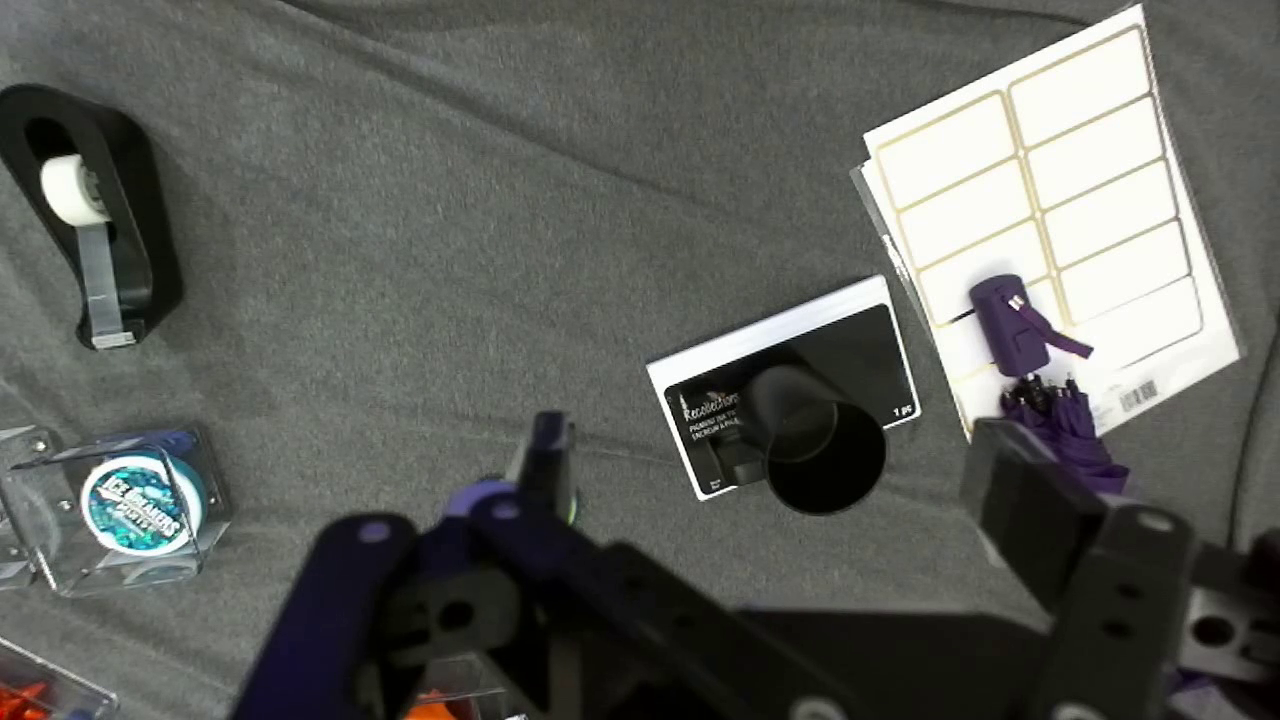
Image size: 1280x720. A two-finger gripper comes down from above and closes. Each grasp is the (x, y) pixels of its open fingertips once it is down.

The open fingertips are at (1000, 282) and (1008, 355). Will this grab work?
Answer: No

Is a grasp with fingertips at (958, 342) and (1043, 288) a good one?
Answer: Yes

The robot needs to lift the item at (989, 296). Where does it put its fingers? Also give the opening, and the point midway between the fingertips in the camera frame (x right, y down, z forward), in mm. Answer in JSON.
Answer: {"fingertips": [[969, 337], [1039, 301]], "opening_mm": 62, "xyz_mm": [295, -36, 593]}

